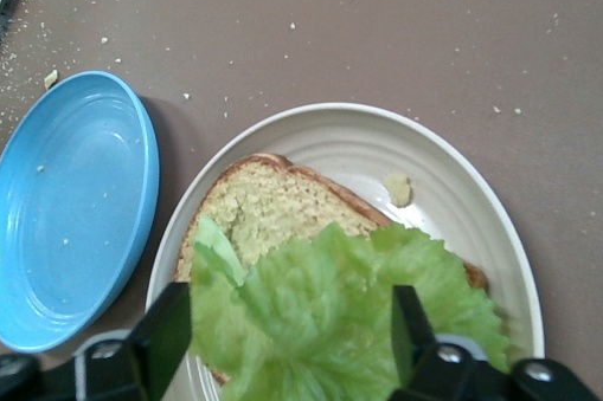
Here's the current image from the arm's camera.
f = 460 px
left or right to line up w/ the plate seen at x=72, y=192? left
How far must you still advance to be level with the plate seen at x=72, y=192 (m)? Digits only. 0.194
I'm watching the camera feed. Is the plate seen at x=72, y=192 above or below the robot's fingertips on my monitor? above
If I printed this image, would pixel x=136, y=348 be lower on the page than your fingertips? yes
